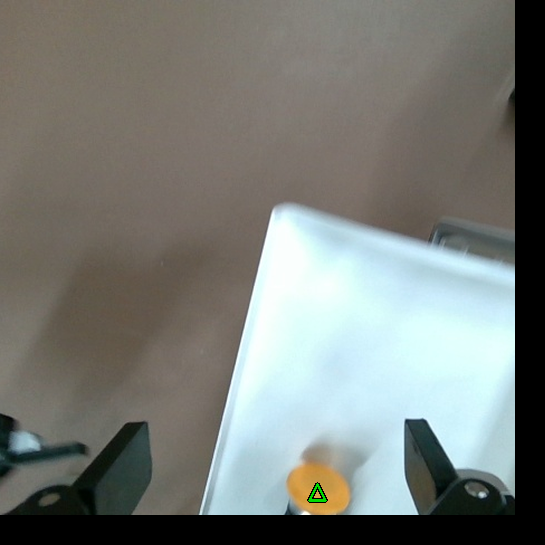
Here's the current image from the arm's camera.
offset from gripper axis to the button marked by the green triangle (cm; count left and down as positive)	[-1.9, 8.3]
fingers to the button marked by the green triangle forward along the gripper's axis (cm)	8.4
